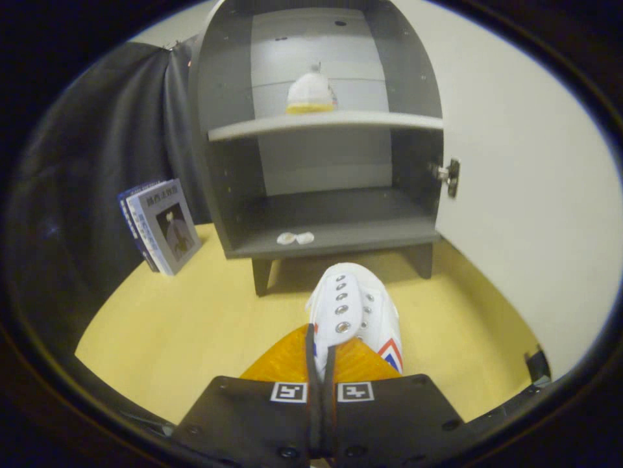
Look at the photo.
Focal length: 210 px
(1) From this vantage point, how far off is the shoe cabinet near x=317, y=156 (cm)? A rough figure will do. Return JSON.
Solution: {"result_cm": 52}
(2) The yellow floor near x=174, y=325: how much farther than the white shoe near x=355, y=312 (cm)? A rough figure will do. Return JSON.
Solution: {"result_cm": 20}
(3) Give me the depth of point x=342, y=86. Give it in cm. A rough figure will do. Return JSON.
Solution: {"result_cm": 42}
